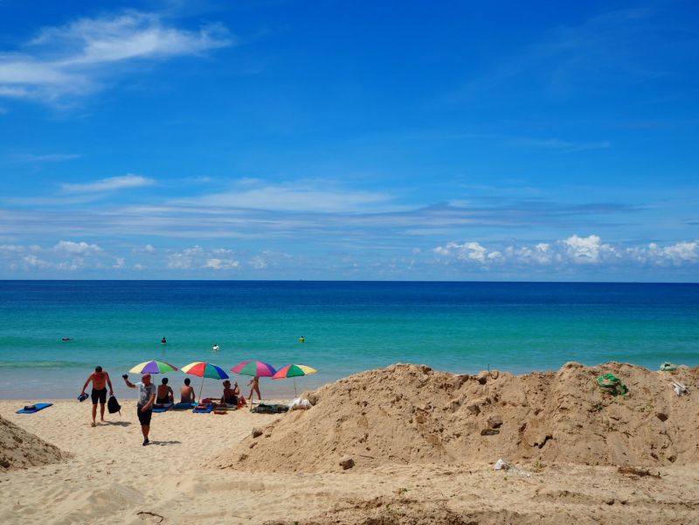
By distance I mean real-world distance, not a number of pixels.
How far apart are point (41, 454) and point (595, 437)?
34.2ft

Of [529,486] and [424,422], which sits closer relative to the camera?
[529,486]

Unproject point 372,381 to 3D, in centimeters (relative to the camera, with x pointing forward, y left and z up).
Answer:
(1216, -49, -252)

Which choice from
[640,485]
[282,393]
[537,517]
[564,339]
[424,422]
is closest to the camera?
[537,517]

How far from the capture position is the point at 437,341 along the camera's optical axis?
4128cm

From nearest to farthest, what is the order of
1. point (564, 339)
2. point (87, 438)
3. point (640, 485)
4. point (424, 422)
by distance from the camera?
1. point (640, 485)
2. point (424, 422)
3. point (87, 438)
4. point (564, 339)

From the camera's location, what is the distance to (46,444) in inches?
447

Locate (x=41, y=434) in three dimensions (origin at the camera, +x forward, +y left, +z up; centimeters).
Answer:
(1491, 799, -445)

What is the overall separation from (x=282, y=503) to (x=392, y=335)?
3694cm

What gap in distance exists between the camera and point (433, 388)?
1203cm

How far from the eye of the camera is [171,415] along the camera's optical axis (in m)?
17.3

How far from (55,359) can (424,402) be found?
1027 inches

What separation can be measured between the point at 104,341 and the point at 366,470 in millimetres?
33625

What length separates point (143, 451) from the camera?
42.6ft

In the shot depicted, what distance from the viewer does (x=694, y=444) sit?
36.3 ft

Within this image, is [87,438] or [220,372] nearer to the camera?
[87,438]

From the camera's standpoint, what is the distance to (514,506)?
820 centimetres

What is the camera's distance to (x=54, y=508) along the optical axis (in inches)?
324

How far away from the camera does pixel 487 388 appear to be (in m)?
12.0

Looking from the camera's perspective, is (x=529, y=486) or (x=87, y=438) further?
(x=87, y=438)

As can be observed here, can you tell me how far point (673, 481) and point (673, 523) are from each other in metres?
1.87

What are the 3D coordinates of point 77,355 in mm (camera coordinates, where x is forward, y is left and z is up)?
(32219, 15258, -5217)

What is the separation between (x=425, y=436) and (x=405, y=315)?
58.5 metres
